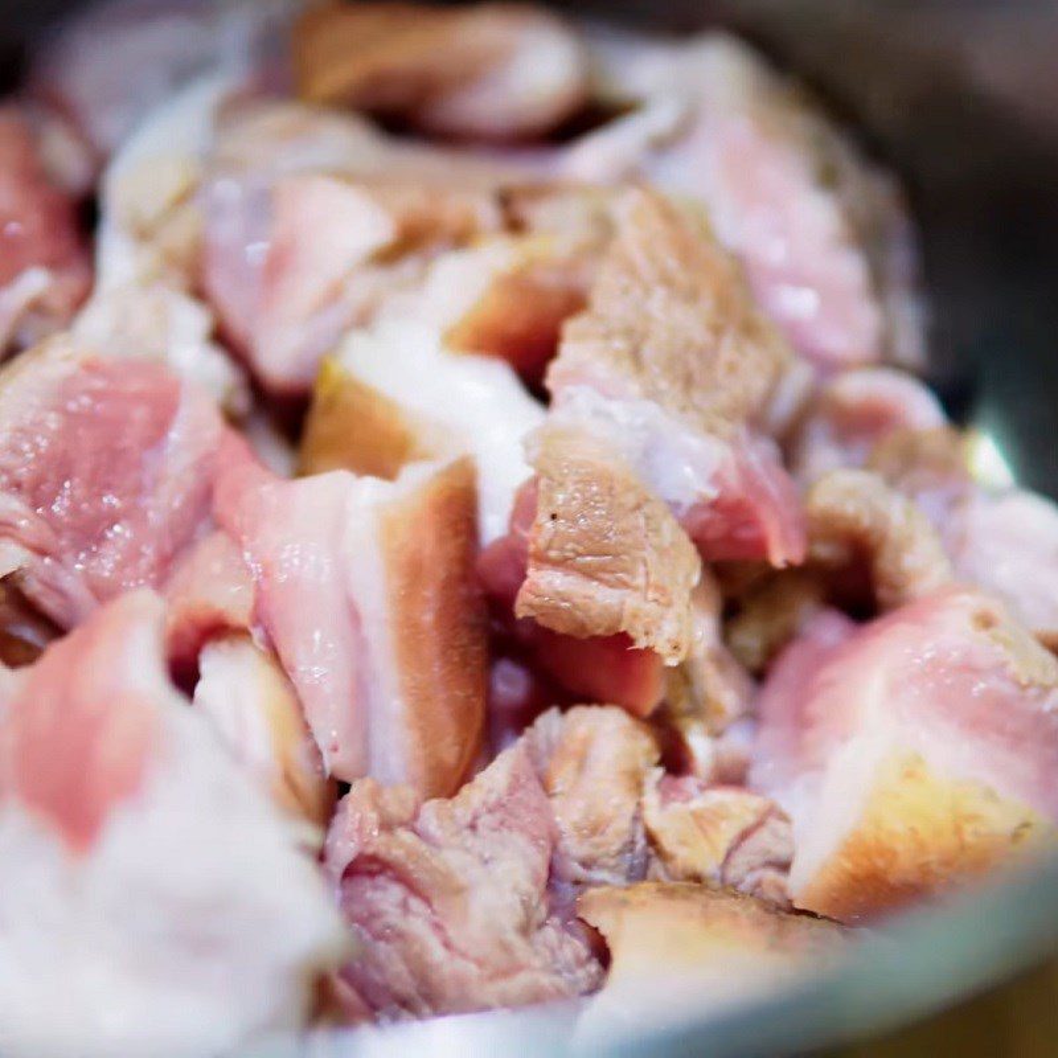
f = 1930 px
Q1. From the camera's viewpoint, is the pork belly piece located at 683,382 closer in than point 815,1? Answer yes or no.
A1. yes

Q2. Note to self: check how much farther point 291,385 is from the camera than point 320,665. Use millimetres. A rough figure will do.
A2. about 35 millimeters

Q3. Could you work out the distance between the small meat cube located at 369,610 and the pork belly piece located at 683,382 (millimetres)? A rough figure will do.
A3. about 43 millimeters

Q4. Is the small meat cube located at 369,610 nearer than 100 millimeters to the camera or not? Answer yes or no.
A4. no

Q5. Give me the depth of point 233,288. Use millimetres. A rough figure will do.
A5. about 226 millimeters

